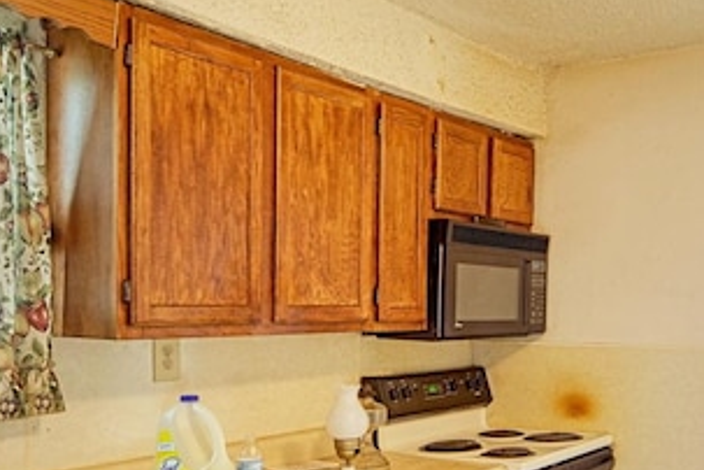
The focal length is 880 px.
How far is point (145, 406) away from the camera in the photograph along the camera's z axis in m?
2.29

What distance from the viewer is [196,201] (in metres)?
2.09

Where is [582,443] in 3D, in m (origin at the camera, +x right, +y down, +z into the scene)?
(0.79, 0.71, 2.90)

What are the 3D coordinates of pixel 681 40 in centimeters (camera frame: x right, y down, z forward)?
(111, -65, 297)

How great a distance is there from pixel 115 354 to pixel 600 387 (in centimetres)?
175

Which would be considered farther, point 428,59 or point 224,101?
point 428,59

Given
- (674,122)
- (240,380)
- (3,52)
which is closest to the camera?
(3,52)

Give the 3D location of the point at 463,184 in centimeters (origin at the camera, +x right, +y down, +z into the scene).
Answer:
(38, -16, 298)

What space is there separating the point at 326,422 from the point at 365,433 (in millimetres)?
205

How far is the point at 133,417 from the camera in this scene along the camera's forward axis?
7.41ft

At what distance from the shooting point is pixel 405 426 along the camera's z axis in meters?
3.01

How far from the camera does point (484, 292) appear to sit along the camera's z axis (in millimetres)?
2977

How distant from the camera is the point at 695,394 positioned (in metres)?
2.90

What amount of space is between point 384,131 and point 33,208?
107cm

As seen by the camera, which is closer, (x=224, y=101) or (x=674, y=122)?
(x=224, y=101)

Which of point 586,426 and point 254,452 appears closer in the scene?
point 254,452

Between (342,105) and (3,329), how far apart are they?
110 centimetres

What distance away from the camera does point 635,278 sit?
307 cm

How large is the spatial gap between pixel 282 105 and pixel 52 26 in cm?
56

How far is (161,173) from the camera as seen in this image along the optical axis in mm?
2019

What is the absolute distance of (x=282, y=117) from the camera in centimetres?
233

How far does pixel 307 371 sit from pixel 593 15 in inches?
55.7

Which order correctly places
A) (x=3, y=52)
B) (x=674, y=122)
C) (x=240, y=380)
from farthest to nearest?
(x=674, y=122)
(x=240, y=380)
(x=3, y=52)
